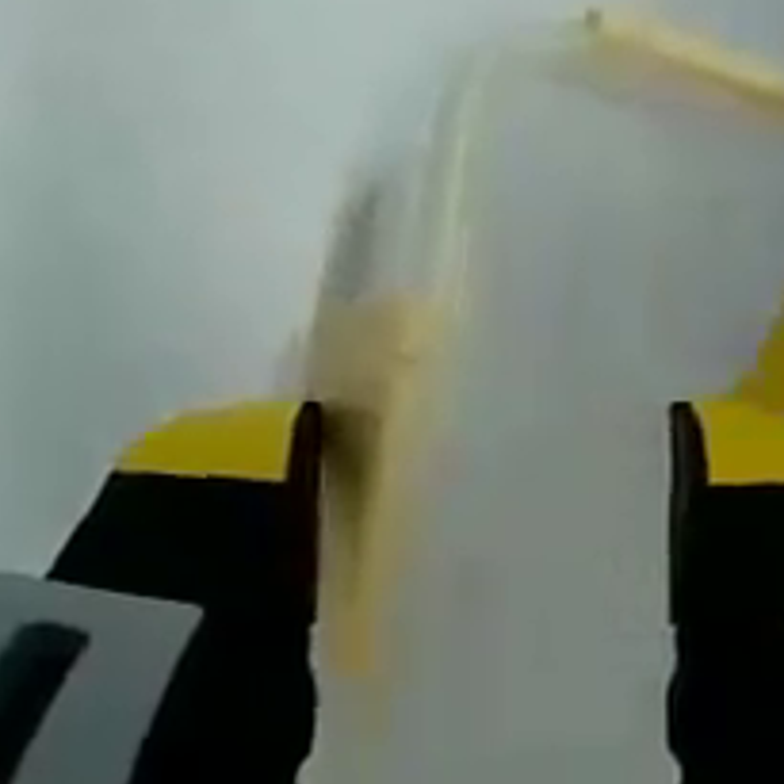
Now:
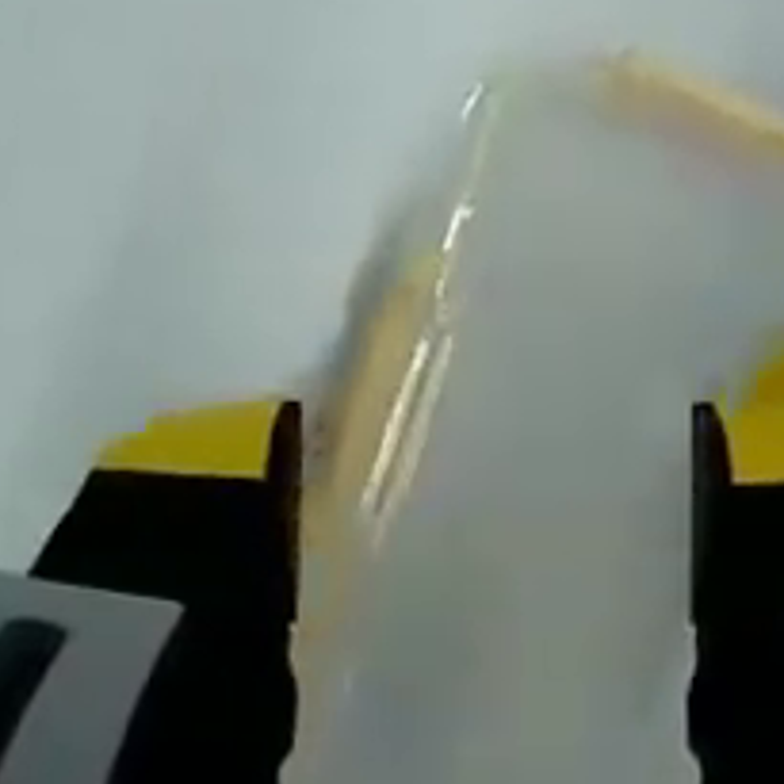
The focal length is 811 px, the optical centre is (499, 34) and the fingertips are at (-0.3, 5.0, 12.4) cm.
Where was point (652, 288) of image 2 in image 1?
[650, 269]
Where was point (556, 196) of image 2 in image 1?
[543, 178]
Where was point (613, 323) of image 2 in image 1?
[616, 311]
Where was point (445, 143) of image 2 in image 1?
[405, 113]
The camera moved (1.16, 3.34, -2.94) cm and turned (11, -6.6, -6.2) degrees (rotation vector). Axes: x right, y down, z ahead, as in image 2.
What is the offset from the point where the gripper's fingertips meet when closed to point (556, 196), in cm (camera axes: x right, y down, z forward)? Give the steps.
Match in image 1: (543, 178)
Lens distortion: small
Without the rotation = (543, 178) rotated by (-11, 6.6, 6.2) degrees = (617, 359)
Shift in y = 359 − 196 = 163 px
Pixels from centre = 359 − 34 = 325 px
Depth = (focal length × move down − pixels from centre × move ahead) ÷ shift = (811 × 3.34 − 325 × (-2.94)) ÷ 163 = (2708.74 − (-955.5)) ÷ 163 = 3664.24 ÷ 163 = 22.5 cm
Right of the camera = (x − centre x) × depth ÷ focal length = (556 − 499) × 22.5 ÷ 811 = 1.6 cm
Down from the camera = (y − centre y) × depth ÷ focal length = (196 − 34) × 22.5 ÷ 811 = 4.5 cm
From the fingertips = (right, down, depth) − fingertips = (1.6, 4.5, 22.5) − (-0.3, 5.0, 12.4) = (1.9, -0.5, 10.1) cm
Between the fingers? no
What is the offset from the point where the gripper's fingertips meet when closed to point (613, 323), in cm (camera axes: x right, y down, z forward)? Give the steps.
Match in image 1: (616, 311)
Lens distortion: large, but it has little effect on this depth
Without the rotation = (616, 311) rotated by (-11, 6.6, 6.2) degrees = (686, 527)
Shift in y = 527 − 323 = 204 px
Pixels from centre = 527 − 34 = 493 px
Depth = (focal length × move down − pixels from centre × move ahead) ÷ shift = (811 × 3.34 − 493 × (-2.94)) ÷ 204 = (2708.74 − (-1449.42)) ÷ 204 = 4158.16 ÷ 204 = 20.4 cm
Right of the camera ≈ 3.0 cm
Down from the camera ≈ 7.7 cm
From the fingertips = (right, down, depth) − fingertips = (3.0, 7.7, 20.4) − (-0.3, 5.0, 12.4) = (3.3, 2.7, 8.0) cm
Between the fingers? no
